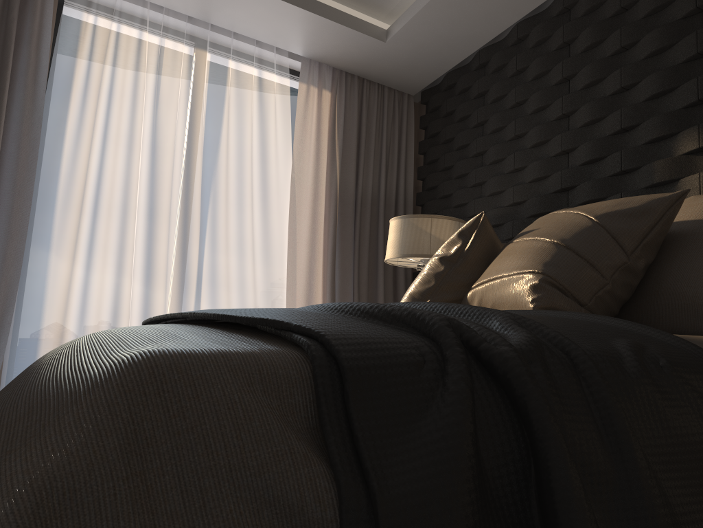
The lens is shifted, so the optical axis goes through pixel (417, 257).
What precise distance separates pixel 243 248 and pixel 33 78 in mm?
1425

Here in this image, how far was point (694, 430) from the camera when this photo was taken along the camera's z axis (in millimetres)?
689

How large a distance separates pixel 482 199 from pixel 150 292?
202 cm

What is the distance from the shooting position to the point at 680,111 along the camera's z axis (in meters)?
2.51

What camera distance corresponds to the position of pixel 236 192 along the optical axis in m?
3.85

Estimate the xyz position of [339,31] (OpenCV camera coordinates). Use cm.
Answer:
(-49, -142, 381)

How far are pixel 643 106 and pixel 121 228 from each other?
110 inches

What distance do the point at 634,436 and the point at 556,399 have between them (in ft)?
0.30

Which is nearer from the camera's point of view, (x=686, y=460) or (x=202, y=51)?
(x=686, y=460)

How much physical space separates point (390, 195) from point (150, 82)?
1.76m

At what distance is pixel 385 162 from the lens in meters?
4.46

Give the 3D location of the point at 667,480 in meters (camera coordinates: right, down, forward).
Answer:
(0.27, 0.24, 0.64)

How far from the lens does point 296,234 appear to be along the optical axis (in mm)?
4030

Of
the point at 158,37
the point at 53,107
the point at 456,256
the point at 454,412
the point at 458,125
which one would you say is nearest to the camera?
the point at 454,412

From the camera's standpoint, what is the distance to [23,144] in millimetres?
3083

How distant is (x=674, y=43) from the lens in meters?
2.58

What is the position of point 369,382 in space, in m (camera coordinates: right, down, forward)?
(-0.04, 0.11, 0.53)

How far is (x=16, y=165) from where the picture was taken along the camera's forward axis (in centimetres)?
305

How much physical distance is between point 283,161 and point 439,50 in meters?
1.27

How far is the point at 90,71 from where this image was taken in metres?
3.34

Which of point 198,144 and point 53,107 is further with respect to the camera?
point 198,144

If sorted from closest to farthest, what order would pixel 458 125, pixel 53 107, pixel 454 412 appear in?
pixel 454 412, pixel 53 107, pixel 458 125
